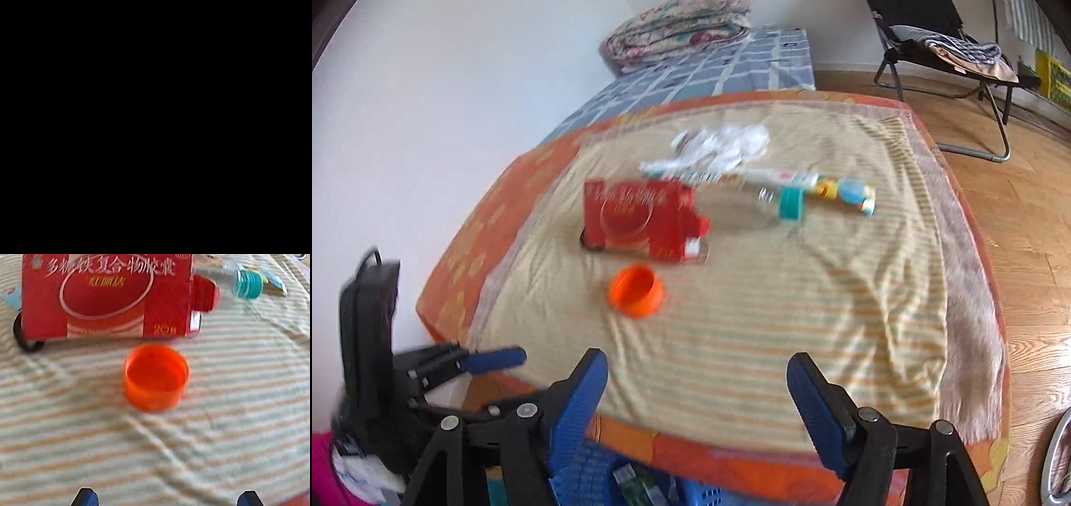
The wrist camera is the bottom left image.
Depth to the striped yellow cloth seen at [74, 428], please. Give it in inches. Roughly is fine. 7 inches
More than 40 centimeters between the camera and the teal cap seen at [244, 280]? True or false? False
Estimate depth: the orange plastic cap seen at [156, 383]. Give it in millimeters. 207 millimeters
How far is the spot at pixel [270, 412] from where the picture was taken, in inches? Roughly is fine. 9 inches
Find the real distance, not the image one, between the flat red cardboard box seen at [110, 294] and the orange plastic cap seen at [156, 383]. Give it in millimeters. 78 millimeters
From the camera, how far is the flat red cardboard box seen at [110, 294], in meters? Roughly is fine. 0.21 meters
